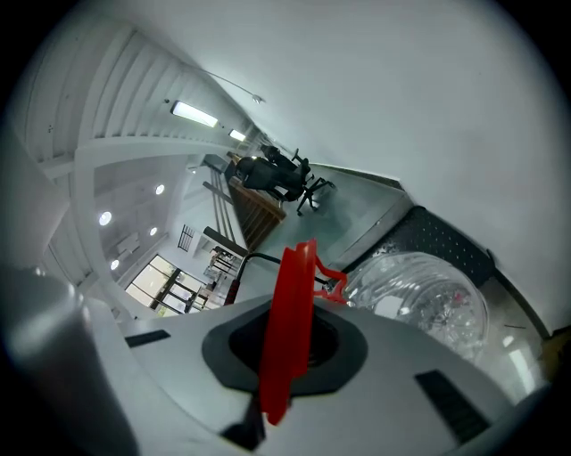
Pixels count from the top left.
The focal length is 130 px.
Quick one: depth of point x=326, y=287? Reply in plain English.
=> Point x=326, y=287 lies at roughly 946 millimeters from the camera.
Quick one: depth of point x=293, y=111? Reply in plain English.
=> Point x=293, y=111 lies at roughly 972 millimeters from the camera.
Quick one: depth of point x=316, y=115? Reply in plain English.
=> Point x=316, y=115 lies at roughly 775 millimeters from the camera.
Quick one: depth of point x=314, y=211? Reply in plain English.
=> Point x=314, y=211 lies at roughly 1721 millimeters from the camera.
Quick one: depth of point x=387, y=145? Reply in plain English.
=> Point x=387, y=145 lies at roughly 506 millimeters from the camera.
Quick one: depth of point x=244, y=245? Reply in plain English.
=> Point x=244, y=245 lies at roughly 3498 millimeters from the camera.
